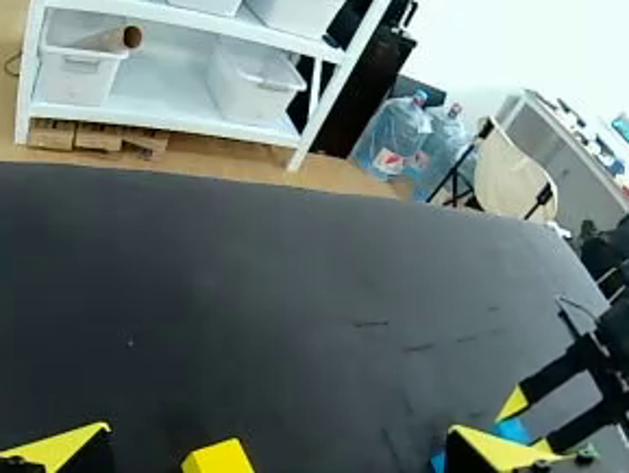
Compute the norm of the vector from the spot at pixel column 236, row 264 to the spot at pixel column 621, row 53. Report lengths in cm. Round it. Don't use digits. Three hundred ninety-one centimetres
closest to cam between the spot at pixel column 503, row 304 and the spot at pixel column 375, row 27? The spot at pixel column 503, row 304
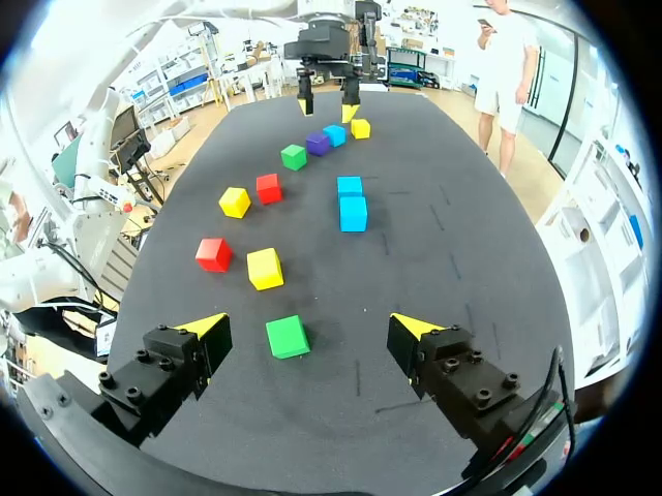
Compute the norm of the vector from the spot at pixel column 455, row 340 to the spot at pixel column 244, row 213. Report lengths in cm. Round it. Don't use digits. Twenty-nine centimetres
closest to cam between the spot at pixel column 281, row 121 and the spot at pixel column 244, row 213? The spot at pixel column 244, row 213
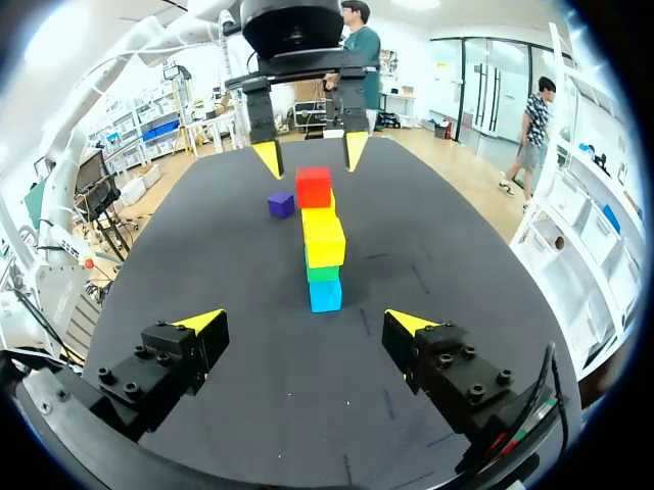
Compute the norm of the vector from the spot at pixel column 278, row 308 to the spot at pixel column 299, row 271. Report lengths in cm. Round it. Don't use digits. Six centimetres
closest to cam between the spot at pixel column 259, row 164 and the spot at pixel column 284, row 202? The spot at pixel column 284, row 202
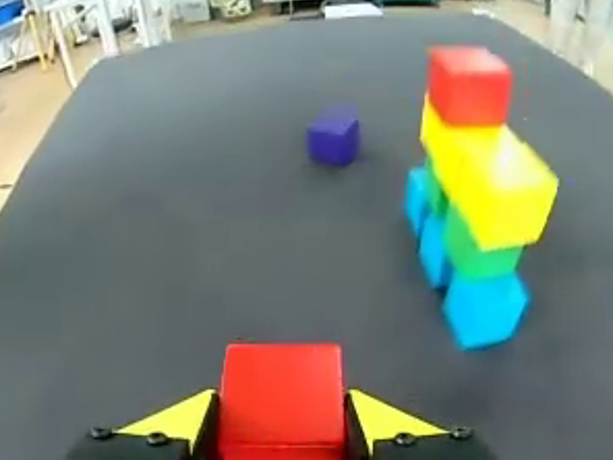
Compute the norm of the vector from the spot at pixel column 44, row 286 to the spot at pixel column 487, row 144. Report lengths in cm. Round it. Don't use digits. Twenty-eight centimetres
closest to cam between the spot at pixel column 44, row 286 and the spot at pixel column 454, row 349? The spot at pixel column 454, row 349
